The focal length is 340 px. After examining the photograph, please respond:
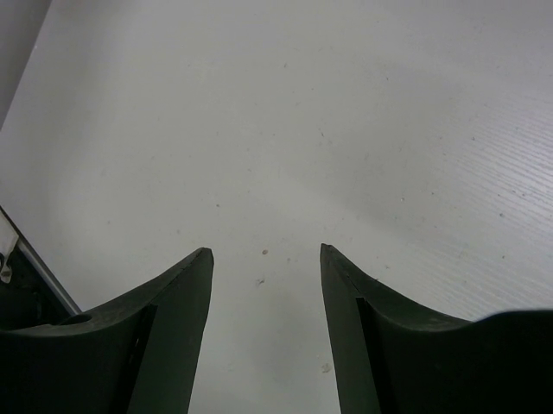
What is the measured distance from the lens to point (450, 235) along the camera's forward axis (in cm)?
24.1

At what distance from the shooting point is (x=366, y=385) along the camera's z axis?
73mm

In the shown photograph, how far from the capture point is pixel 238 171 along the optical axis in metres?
0.331

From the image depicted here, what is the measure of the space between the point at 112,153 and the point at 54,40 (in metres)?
0.248

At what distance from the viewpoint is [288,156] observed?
307mm

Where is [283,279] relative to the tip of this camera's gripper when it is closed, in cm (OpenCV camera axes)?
(1.0, 4.1, 14.9)

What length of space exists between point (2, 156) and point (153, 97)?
34.5 cm

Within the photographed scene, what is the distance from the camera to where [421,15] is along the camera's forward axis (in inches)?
10.37

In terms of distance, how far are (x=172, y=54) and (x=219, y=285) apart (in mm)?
266

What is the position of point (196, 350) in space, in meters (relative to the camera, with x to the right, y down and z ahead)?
(-0.028, 0.049, 0.118)

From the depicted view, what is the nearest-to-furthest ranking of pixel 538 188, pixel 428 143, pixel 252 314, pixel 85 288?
pixel 538 188, pixel 428 143, pixel 252 314, pixel 85 288

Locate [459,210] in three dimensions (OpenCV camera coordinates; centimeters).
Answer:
(12.8, 0.0, 23.9)

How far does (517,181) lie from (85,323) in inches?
10.08

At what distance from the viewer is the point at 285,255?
0.299 metres

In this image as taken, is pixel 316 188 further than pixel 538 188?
Yes

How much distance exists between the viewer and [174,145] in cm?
37.4

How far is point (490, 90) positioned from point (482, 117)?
0.019 m

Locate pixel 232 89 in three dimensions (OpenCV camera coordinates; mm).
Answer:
(-46, -121, 344)

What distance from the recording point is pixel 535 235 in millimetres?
218

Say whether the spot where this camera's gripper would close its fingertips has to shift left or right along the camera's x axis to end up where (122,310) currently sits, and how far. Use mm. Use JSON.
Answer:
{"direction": "left", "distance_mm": 32}

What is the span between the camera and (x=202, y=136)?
356 mm

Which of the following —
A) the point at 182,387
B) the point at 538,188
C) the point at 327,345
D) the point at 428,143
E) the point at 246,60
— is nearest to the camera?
the point at 182,387

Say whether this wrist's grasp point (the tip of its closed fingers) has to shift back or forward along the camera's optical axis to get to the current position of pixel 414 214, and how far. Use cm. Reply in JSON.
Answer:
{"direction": "forward", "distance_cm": 10.4}

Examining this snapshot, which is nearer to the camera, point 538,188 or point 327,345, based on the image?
point 538,188

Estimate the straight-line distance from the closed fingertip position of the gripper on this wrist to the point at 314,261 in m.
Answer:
0.144

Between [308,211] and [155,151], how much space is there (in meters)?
0.201

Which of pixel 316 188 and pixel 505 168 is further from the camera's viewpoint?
pixel 316 188
